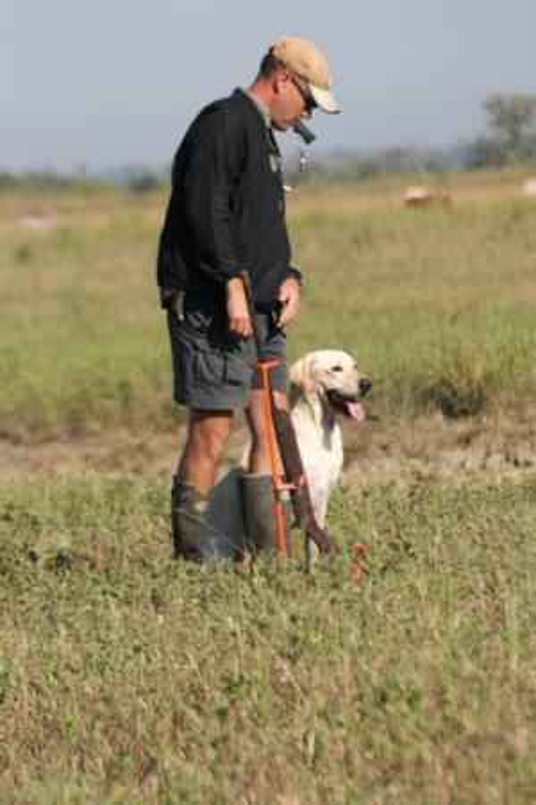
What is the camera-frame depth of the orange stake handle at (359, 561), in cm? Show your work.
Edges: (362, 543), (357, 580)
True span across the view ≈ 12.7 cm
Span in pixels = √((362 − 357)² + (580 − 543)²) = 37 px
Focal length ≈ 3970 px
Distance from the camera = focal length × true span / span in pixels = 3970 × 12.7 / 37 = 1362.7 cm
